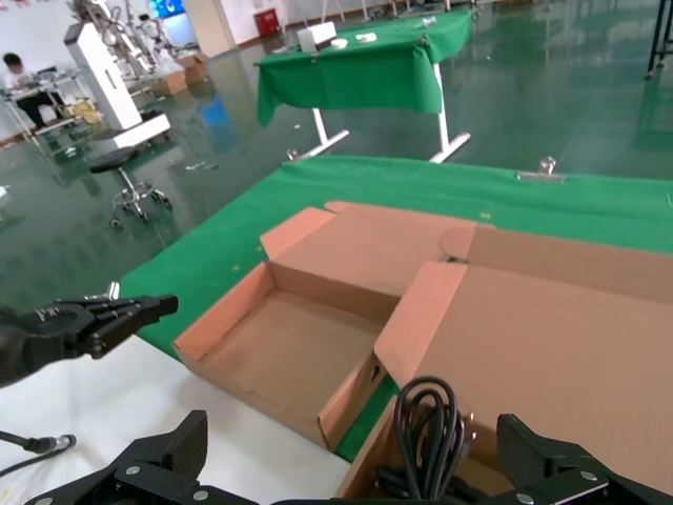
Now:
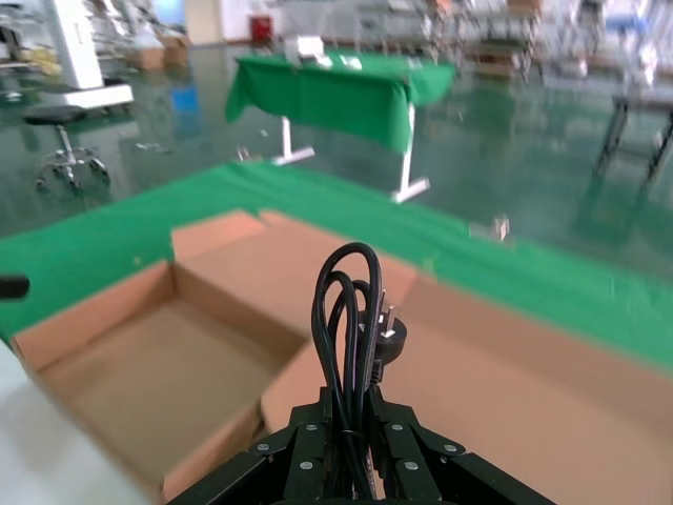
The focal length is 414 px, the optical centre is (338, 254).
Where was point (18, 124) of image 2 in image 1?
[80, 175]
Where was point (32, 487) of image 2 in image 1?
[222, 442]
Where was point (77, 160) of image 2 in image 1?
[140, 195]
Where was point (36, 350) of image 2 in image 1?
[191, 348]
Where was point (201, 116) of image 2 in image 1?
[234, 125]
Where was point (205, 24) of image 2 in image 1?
[216, 35]
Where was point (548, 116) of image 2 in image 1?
[584, 29]
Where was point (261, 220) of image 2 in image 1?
[328, 209]
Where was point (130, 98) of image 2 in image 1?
[168, 125]
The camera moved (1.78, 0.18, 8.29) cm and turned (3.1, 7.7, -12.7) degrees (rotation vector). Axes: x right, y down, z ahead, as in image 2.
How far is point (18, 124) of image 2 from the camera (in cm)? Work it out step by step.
Match in image 1: (80, 175)
Lens distortion: small
With the camera's turn undone = (80, 175) rotated by (-3.1, -7.7, 12.7) degrees = (24, 126)
Disparity in x = 24 - 18 = 6 px, too small to triangulate
Estimated depth ≈ 382.6 cm
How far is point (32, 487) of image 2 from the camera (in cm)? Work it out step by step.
Match in image 1: (222, 442)
Lens distortion: small
With the camera's turn undone = (222, 442) rotated by (-3.1, -7.7, 12.7) degrees = (110, 442)
Disparity in x = 110 - 32 = 78 px
Pixels from centre = 110 - 338 = -228 px
Depth = (focal length × move right - pixels from centre × move ahead) / disparity = (414 × 1.78 - (-228) × 8.29) / 78 = (736.92 - (-1890.12)) / 78 = 2627.04 / 78 = 33.7 cm
